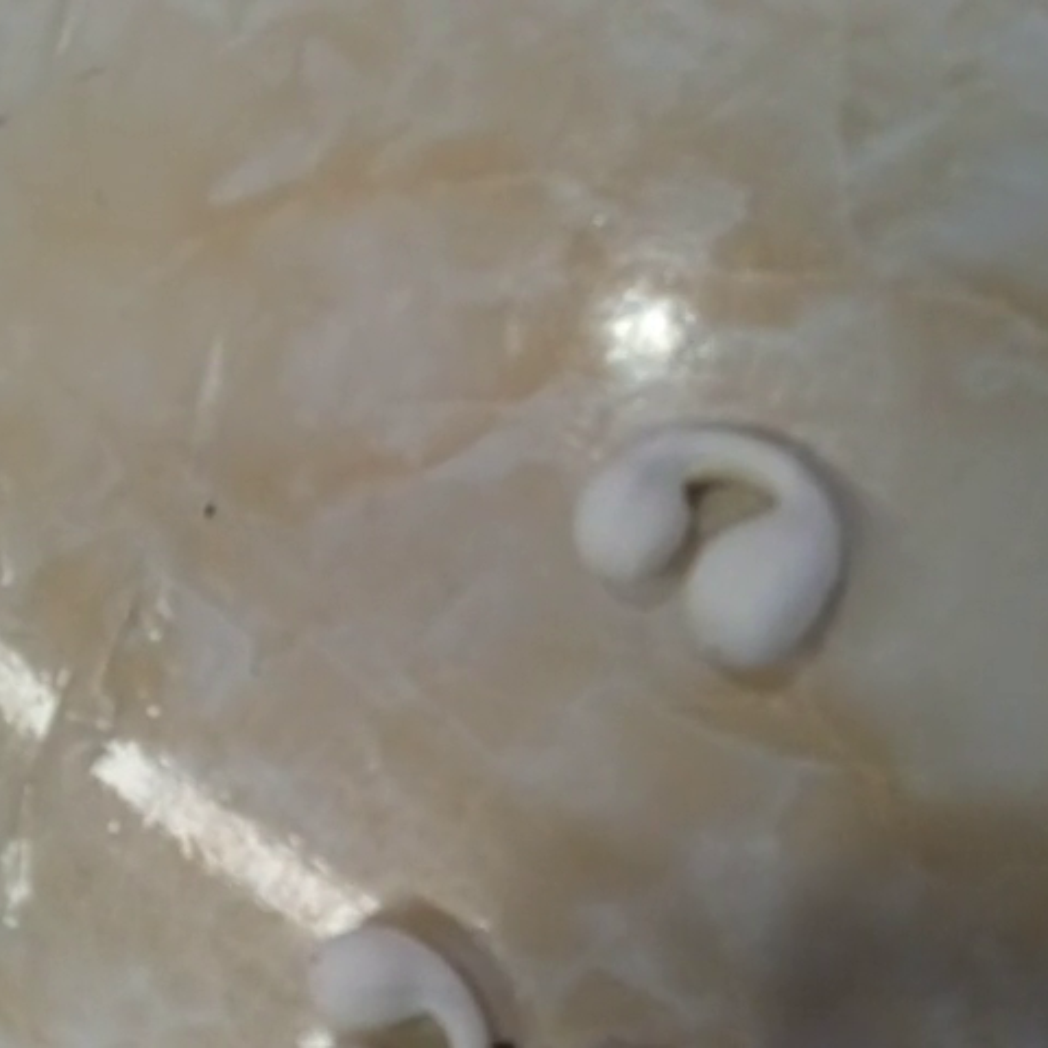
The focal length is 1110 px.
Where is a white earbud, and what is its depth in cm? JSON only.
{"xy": [763, 577], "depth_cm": 10.9}
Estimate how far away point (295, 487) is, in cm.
13.9
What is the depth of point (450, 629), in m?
0.13
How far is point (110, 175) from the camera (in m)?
0.15
